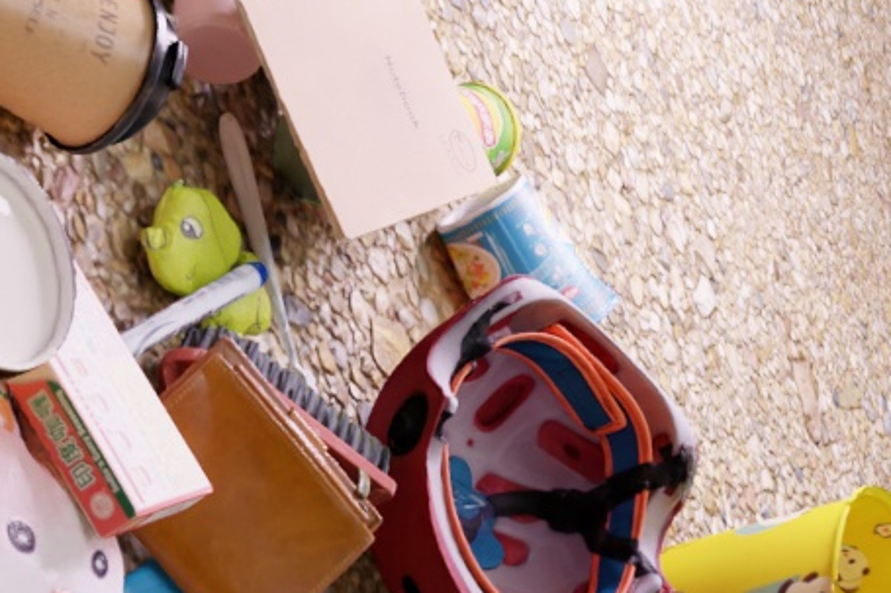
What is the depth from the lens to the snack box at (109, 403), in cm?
84.2
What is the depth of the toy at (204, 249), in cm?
99.2
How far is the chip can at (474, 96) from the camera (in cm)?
115.7
